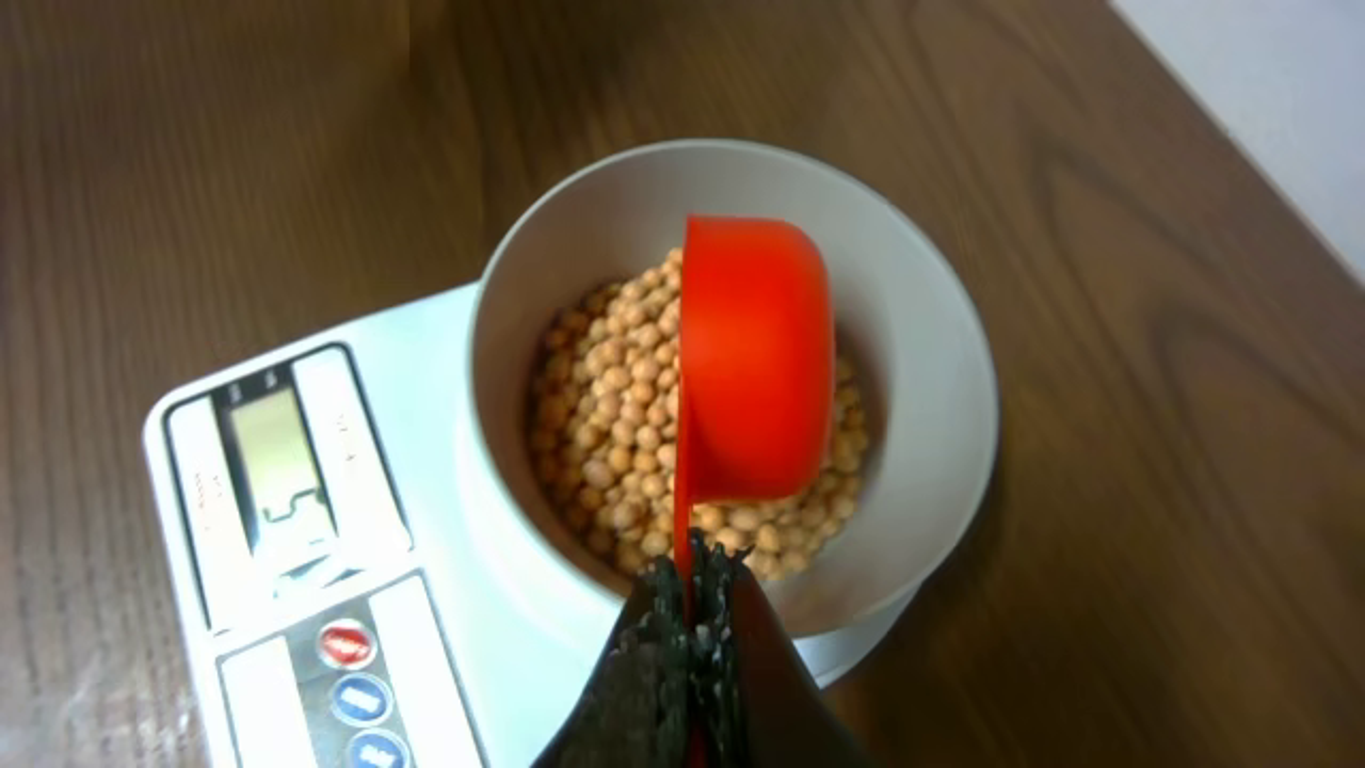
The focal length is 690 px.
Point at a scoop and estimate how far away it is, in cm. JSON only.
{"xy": [756, 318], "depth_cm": 12.7}
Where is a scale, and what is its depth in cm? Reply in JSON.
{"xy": [395, 626], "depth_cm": 18.2}
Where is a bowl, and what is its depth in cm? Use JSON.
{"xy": [600, 231], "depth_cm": 18.1}
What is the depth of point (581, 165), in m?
0.274
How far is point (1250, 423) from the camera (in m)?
0.272
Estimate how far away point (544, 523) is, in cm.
15.0
